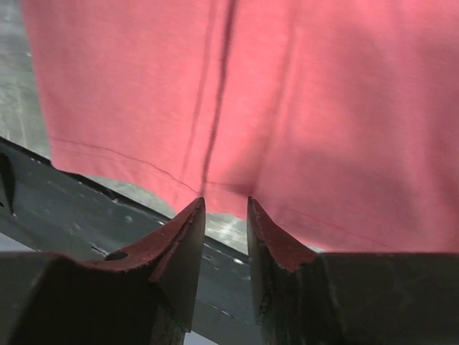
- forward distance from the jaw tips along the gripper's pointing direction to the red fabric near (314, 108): 24 mm
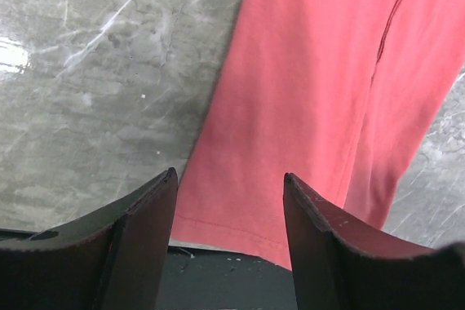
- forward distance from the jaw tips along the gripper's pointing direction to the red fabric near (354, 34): 151 mm
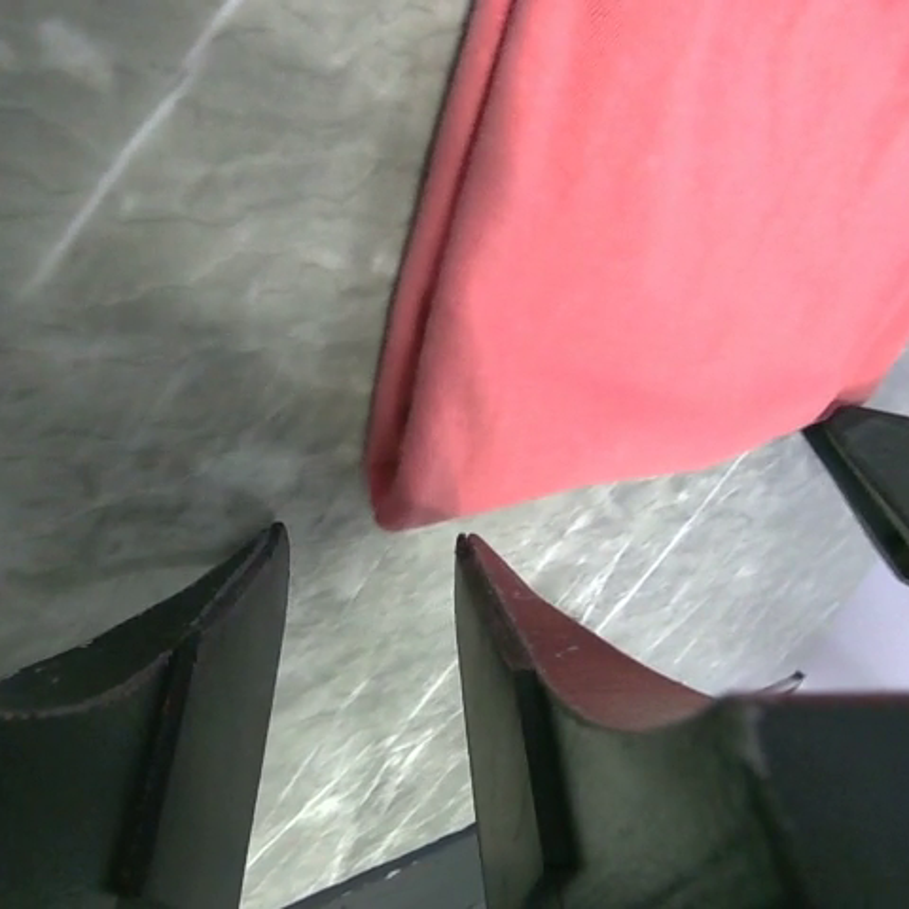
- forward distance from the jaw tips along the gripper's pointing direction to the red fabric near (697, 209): 69 mm
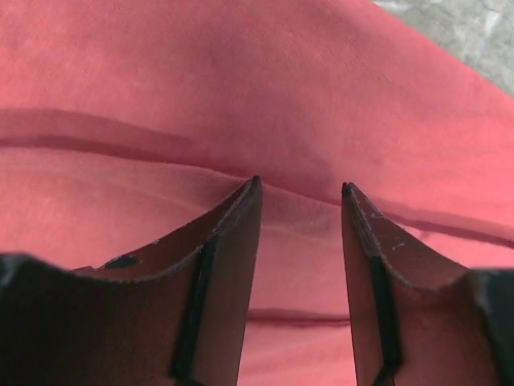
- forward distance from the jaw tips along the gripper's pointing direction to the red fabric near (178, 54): 26 mm
